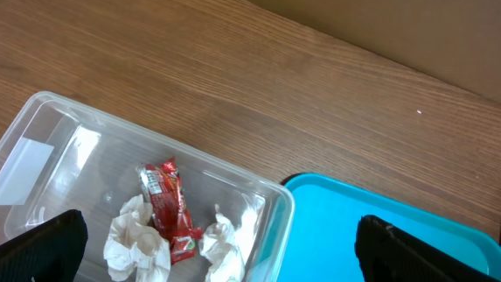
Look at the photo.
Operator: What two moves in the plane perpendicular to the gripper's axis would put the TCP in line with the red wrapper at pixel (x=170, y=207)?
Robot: left 6.4 cm; down 17.6 cm
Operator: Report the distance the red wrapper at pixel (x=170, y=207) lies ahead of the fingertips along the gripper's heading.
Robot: 20.1 cm
